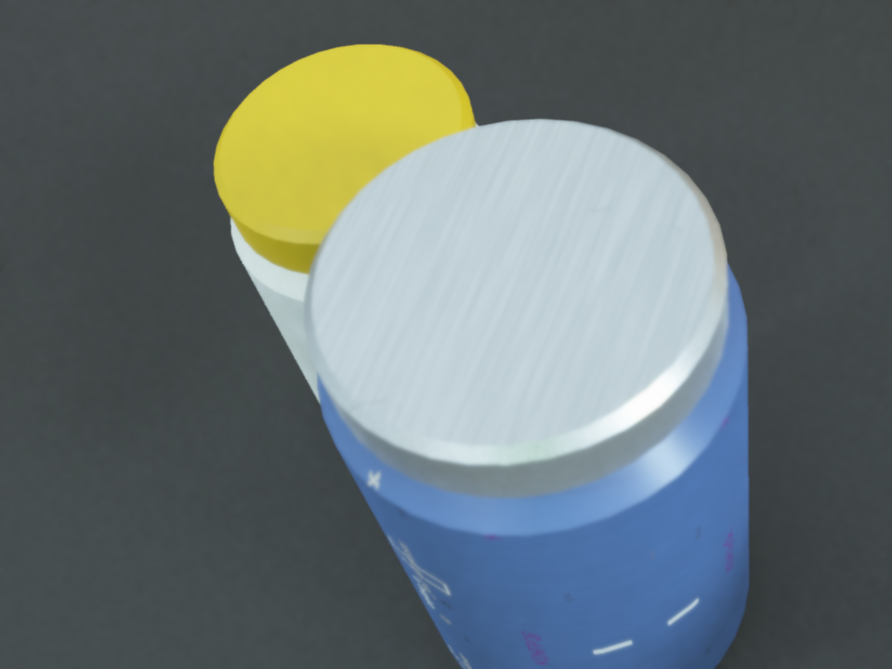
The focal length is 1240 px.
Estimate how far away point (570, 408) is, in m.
0.18
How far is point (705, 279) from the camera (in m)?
0.19
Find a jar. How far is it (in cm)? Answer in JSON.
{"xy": [544, 395], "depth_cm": 18.6}
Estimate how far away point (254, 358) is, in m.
0.36
